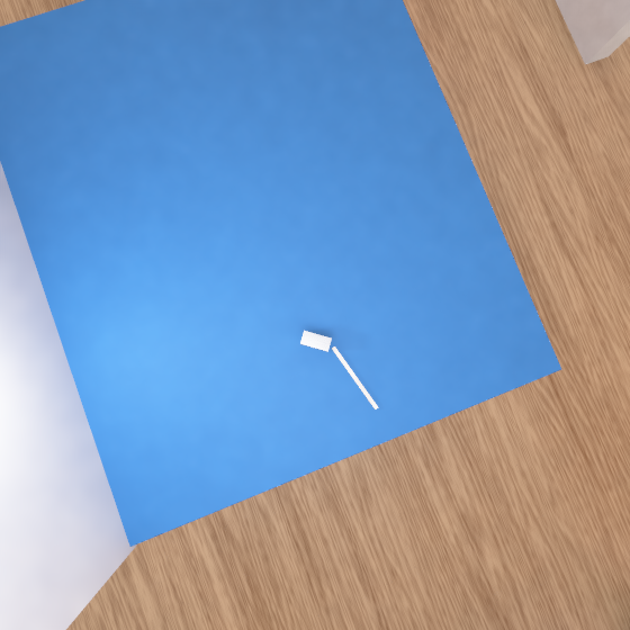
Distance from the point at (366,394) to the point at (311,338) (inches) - 7.9in
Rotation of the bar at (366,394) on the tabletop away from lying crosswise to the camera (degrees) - 55 deg
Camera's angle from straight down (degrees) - 6 deg
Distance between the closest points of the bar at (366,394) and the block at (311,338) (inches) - 0.4in
